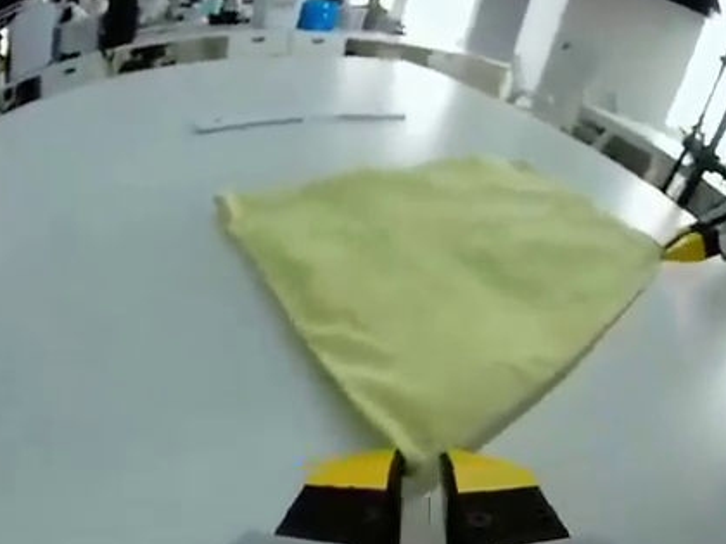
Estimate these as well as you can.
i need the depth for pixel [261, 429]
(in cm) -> 12.9 centimetres
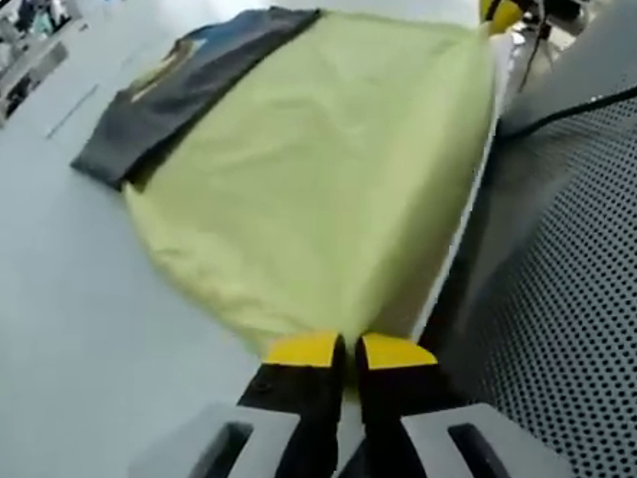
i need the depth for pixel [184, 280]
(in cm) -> 17.4 centimetres
